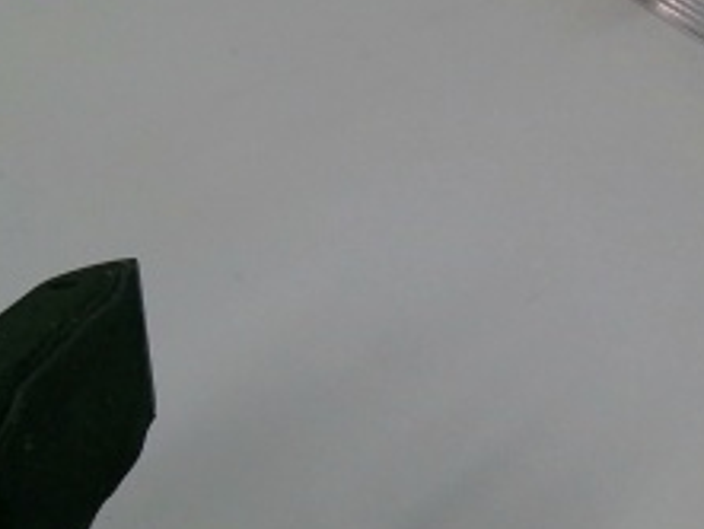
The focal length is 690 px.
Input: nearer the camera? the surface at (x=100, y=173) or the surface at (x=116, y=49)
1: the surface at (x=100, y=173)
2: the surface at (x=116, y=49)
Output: 1
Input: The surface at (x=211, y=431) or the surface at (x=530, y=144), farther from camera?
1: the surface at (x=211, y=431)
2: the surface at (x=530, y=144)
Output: 2
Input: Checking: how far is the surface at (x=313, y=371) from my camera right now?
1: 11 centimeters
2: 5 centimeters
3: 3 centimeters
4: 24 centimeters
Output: 4
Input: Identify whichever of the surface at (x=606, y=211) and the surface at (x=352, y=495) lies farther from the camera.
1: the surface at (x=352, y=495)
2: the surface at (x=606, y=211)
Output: 2
